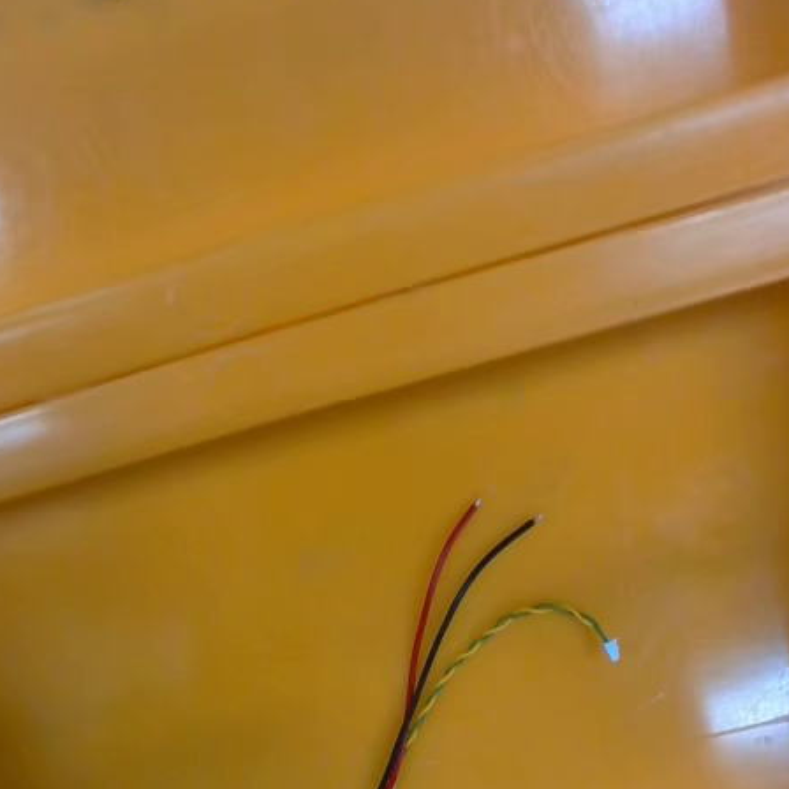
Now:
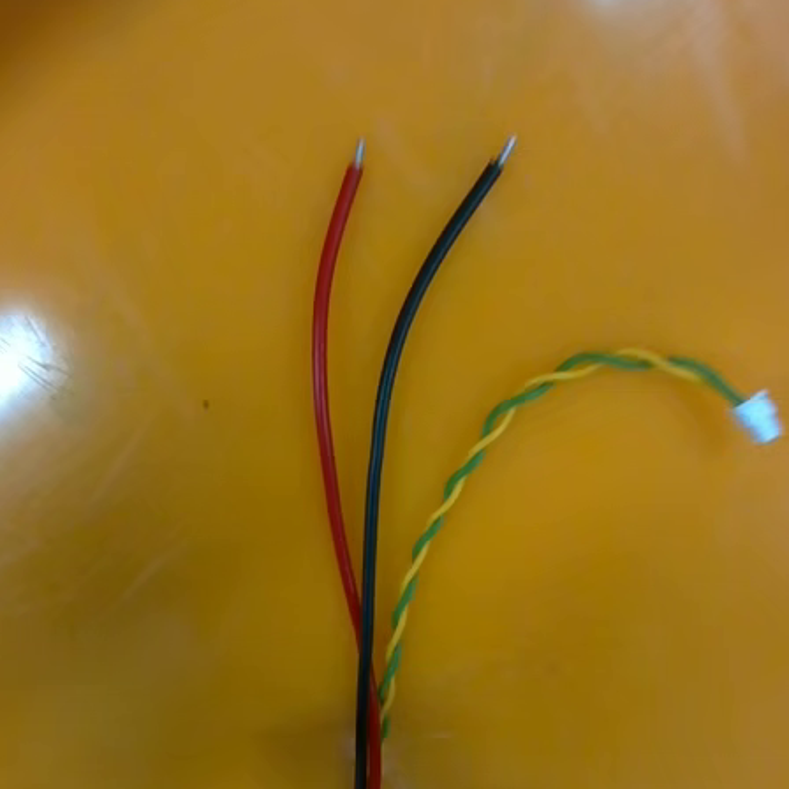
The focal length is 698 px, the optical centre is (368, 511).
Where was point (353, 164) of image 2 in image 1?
[474, 505]
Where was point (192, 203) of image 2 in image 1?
[399, 501]
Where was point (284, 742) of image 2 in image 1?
[351, 749]
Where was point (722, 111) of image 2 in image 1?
[624, 527]
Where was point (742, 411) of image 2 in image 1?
[606, 645]
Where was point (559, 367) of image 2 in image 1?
[534, 606]
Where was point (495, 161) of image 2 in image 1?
[533, 519]
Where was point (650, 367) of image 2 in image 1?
[573, 616]
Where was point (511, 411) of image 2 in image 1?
[510, 620]
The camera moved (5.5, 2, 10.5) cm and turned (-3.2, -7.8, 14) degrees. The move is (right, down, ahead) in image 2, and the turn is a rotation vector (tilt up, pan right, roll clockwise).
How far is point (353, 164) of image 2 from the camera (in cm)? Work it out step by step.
Same point in image 1: (474, 505)
Lens distortion: small
Without the rotation = (474, 505) rotated by (3.2, 7.8, -14) degrees = (564, 427)
Parallax in y = 427 - 164 = 263 px
Pixels from centre = 427 - 511 = -84 px
Depth = (focal length * move down - pixels from centre * move ahead) / parallax = (698 * 2 - (-84) * 10.5) / 263 = (1396 - (-882)) / 263 = 2278 / 263 = 8.7 cm
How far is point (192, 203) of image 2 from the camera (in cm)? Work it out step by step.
Same point in image 1: (399, 501)
Lens distortion: small
Without the rotation = (399, 501) rotated by (3.2, 7.8, -14) degrees = (486, 443)
Parallax in x = 486 - 192 = 294 px
Pixels from centre = 486 - 368 = 118 px
Depth = (focal length * move right - pixels from centre * move ahead) / parallax = (698 * 5.5 - 118 * 10.5) / 294 = (3839 - 1239) / 294 = 2600 / 294 = 8.8 cm
